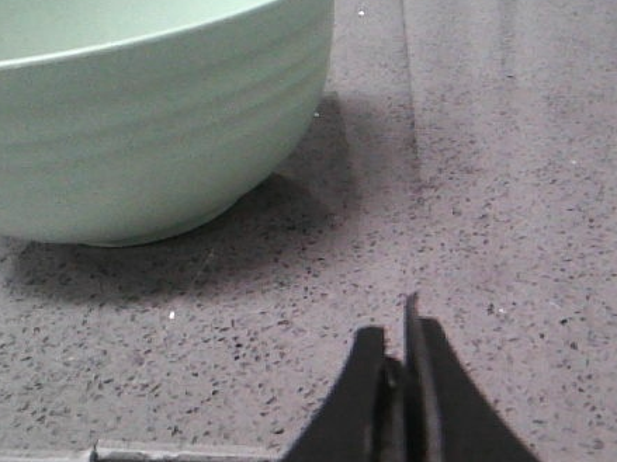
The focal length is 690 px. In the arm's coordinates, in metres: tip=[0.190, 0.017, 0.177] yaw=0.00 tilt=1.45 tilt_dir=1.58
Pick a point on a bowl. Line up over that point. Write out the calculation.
Bowl: pixel (127, 93)
Going straight down, the gripper lands: below the picture
Offset right in the picture ≈ -0.078 m
Offset up in the picture ≈ 0.107 m
Picture right, in the arm's axes = (cos(yaw), sin(yaw)) = (cos(0.00), sin(0.00)) = (1.000, 0.000)
Picture up, in the arm's axes = (-sin(yaw), cos(yaw)) = (0.000, 1.000)
Move = offset right × picture right + offset up × picture up = -0.078 × (1.000, 0.000) + 0.107 × (0.000, 1.000) = (-0.078, 0.107) m
Goal = tip + move = (0.190, 0.017) + (-0.078, 0.107) = (0.112, 0.124) m
Distance to move = √((-0.078)² + 0.107²) = 0.132 m
Lined up before moving (within 0.02 m)? 0.132 ≥ 0.02, so no
